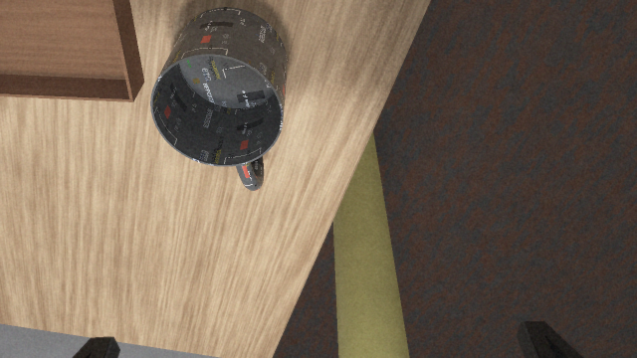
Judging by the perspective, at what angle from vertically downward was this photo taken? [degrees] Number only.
39
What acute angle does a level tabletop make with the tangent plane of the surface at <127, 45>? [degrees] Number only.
90
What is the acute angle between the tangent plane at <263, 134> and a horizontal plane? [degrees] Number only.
90
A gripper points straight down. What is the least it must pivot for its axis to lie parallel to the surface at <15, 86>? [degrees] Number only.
0
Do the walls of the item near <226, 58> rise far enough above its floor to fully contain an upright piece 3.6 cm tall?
yes
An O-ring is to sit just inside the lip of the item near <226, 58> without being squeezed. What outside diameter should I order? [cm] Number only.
7.1
